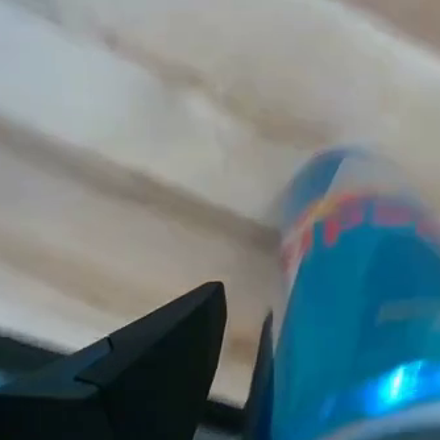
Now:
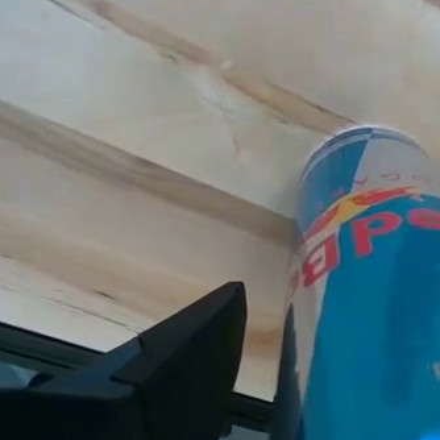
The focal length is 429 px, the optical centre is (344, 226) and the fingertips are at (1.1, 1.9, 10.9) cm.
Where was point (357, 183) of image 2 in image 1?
[332, 190]
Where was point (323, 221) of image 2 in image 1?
[300, 223]
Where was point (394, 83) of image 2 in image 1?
[375, 108]
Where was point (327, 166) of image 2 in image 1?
[308, 178]
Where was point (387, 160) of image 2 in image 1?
[361, 171]
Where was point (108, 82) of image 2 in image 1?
[109, 103]
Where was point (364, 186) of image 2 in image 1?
[337, 192]
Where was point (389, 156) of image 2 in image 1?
[367, 168]
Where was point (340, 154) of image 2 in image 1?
[322, 168]
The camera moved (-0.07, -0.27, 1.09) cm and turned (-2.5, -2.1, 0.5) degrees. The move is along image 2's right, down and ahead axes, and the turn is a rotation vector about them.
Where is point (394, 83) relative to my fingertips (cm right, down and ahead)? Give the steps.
Match in image 1: (375, 108)
Lens distortion: small
With the camera's turn undone = (375, 108) rotated by (2.5, 2.1, -0.5) degrees = (390, 87)
Shift in x = 390 − 394 = -4 px, too small to triangulate
Depth ≈ 14.5 cm
Right of the camera = (x − centre x) × depth / focal length = (394 − 344) × 14.5 / 429 = 1.7 cm
Down from the camera = (y − centre y) × depth / focal length = (83 − 226) × 14.5 / 429 = -4.8 cm
From the fingertips = (right, down, depth) − fingertips = (1.7, -4.8, 14.5) − (1.1, 1.9, 10.9) = (0.6, -6.7, 3.6) cm
Would closing now pinch that exact spot? no
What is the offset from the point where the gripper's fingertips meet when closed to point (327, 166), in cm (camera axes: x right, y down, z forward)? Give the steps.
Match in image 1: (308, 178)
Lens distortion: small
With the camera's turn undone = (308, 178) rotated by (2.5, 2.1, -0.5) degrees = (323, 159)
Shift in y = 159 − 166 = -7 px, too small to triangulate
Depth ≈ 12.9 cm
Right of the camera = (x − centre x) × depth / focal length = (327 − 344) × 12.9 / 429 = -0.5 cm
Down from the camera = (y − centre y) × depth / focal length = (166 − 226) × 12.9 / 429 = -1.8 cm
From the fingertips = (right, down, depth) − fingertips = (-0.5, -1.8, 12.9) − (1.1, 1.9, 10.9) = (-1.6, -3.7, 2.0) cm
Would closing now pinch that exact spot? no
